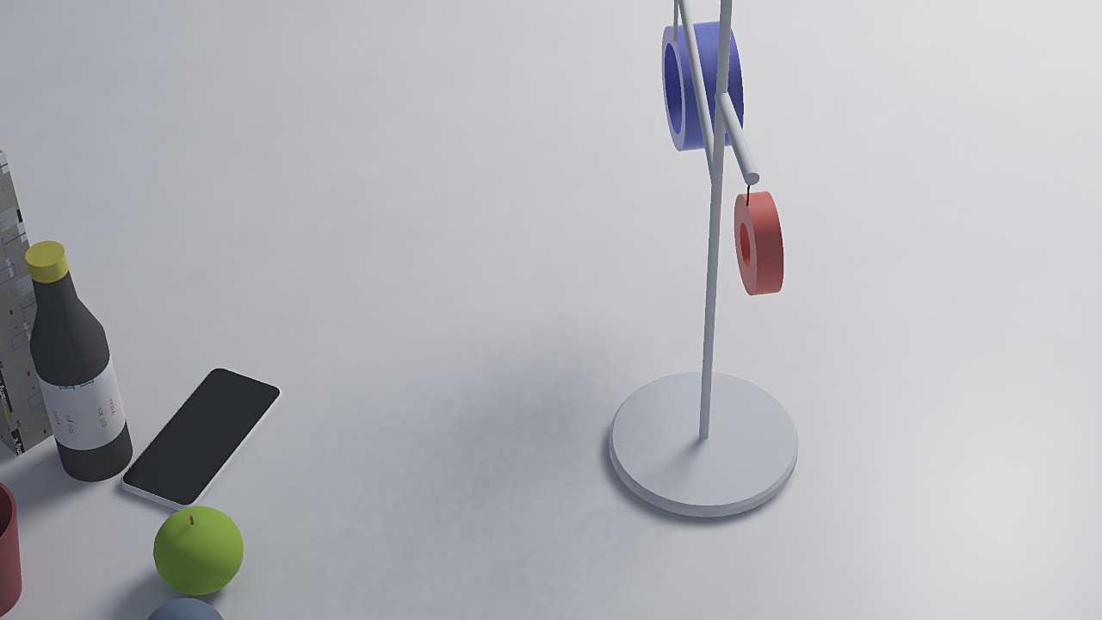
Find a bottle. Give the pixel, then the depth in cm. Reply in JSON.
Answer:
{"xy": [75, 372], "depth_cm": 157.7}

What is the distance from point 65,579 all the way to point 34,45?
745mm

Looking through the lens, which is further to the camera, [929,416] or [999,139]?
[999,139]

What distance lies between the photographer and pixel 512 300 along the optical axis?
1818 mm

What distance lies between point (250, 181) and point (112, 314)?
8.50 inches

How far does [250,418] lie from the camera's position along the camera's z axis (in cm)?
170.5

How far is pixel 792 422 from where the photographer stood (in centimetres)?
168.4

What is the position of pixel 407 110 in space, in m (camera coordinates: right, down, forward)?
(-0.146, -0.204, 2.025)

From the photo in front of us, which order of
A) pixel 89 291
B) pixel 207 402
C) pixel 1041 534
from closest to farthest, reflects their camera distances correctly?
pixel 1041 534 < pixel 207 402 < pixel 89 291

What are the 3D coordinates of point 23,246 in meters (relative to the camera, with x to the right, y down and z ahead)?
(-0.418, -0.050, 1.573)

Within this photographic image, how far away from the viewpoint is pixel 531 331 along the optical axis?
1.787 m

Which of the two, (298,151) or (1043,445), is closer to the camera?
(1043,445)

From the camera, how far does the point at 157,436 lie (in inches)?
66.58

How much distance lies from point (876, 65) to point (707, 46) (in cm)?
51.3

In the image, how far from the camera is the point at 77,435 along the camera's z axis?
162.6 centimetres

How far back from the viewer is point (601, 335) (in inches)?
70.18

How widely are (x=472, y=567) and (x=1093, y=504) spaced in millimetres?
513

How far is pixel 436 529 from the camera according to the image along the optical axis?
162.2 centimetres
